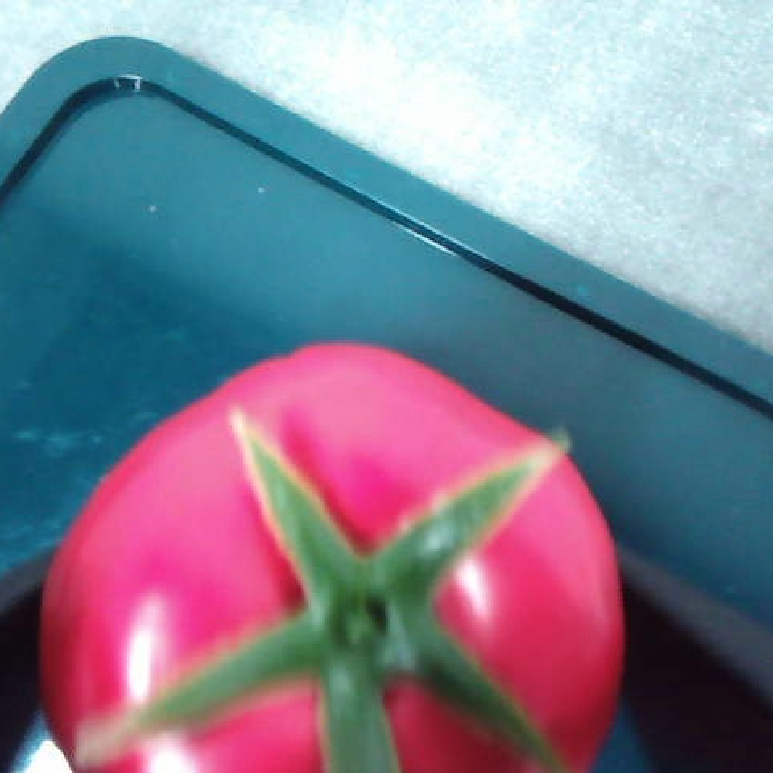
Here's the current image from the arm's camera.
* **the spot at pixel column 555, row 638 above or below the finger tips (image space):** below
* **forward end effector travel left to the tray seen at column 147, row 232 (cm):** 6.5
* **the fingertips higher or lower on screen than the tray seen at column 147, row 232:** lower
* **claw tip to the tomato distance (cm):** 4.1
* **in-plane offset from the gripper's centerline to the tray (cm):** left 4.4, up 4.4
